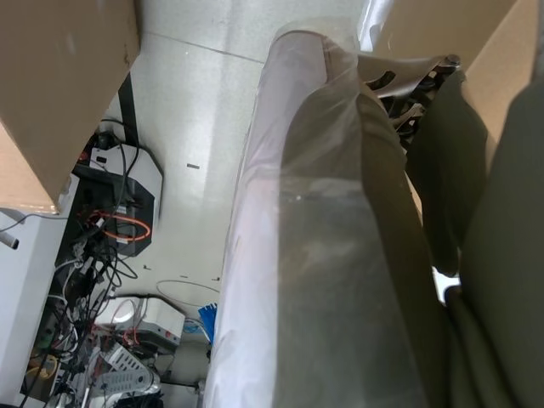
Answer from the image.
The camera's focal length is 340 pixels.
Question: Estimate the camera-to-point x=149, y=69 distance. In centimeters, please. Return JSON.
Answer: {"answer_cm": 74.8}

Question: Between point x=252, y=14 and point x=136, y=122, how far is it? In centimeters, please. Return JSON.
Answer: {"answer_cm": 45.6}

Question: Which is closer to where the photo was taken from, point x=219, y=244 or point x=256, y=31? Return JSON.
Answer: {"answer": "point x=256, y=31"}

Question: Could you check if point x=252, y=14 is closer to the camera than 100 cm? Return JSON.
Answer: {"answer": true}

